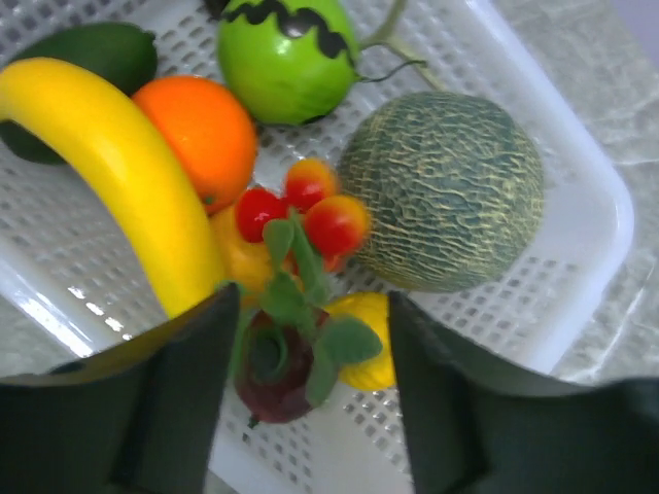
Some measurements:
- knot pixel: Not in frame
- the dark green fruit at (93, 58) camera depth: 208 millimetres
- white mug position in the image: Not visible
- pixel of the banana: (112, 176)
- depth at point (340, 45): 215 millimetres
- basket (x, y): (608, 206)
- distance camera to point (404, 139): 193 millimetres
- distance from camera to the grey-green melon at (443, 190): 185 millimetres
